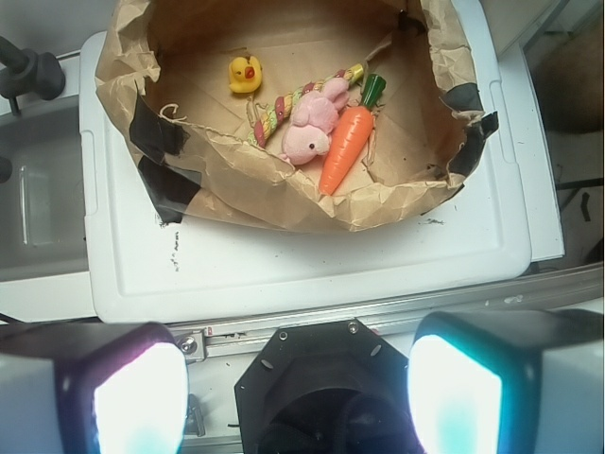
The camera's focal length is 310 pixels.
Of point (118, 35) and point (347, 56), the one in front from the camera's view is point (118, 35).
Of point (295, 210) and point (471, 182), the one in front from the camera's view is point (295, 210).
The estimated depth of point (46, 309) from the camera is 292 millimeters.
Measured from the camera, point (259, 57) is 296 millimeters away.
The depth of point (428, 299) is 279 millimeters.
